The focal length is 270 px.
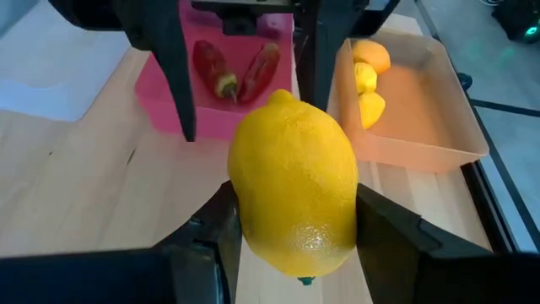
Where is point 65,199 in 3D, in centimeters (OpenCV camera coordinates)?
(-22.1, 5.2, 29.4)

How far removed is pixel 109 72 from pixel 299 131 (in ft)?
1.30

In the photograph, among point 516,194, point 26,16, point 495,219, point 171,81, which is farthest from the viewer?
point 516,194

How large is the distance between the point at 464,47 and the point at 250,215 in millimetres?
2832

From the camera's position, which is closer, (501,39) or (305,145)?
(305,145)

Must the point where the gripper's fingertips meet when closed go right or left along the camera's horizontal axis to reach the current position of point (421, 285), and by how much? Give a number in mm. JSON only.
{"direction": "right", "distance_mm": 23}

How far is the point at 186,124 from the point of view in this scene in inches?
4.60

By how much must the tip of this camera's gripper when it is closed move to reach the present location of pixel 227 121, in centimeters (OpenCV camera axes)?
(-6.1, -5.5, 21.8)

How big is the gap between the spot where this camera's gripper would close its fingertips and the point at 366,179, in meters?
0.30

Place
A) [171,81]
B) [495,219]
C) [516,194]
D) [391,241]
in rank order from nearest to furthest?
[391,241]
[171,81]
[495,219]
[516,194]

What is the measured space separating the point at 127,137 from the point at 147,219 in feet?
0.38

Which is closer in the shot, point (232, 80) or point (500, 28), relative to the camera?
point (232, 80)

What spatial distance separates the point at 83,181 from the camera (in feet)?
1.01

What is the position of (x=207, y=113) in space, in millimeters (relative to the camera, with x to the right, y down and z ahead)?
(-72, -44, 315)

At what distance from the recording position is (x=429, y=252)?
0.06 meters

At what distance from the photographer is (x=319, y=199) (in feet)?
0.27

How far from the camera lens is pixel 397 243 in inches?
2.74

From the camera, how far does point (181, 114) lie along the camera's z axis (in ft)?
0.38

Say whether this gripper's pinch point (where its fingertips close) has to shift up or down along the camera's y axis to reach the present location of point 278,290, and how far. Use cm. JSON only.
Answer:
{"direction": "down", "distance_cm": 12.6}

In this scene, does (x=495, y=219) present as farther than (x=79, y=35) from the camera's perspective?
No

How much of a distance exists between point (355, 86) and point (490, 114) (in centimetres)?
200.1

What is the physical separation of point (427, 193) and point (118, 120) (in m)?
0.43

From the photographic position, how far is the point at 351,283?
0.30 meters

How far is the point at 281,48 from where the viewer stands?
0.47m

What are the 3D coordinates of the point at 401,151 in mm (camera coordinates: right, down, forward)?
(175, 0, 364)

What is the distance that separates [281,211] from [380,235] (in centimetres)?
2.9

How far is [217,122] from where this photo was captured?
1.084 ft
